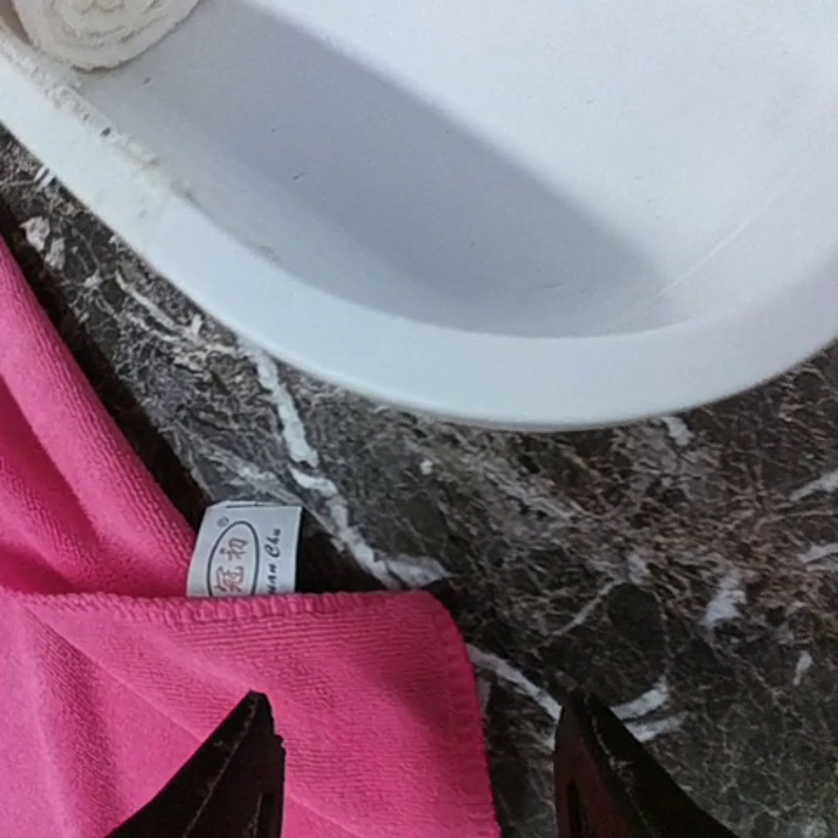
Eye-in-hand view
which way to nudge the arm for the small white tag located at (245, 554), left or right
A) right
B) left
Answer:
B
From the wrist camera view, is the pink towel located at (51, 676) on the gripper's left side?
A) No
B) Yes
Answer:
B
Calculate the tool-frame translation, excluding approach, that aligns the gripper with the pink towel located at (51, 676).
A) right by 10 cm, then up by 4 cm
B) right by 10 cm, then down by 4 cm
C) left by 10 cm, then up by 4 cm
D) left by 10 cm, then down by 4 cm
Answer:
D
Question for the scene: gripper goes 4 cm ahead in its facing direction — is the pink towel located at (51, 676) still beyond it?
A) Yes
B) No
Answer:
B
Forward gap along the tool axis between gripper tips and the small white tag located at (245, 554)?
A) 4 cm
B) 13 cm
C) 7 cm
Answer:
A
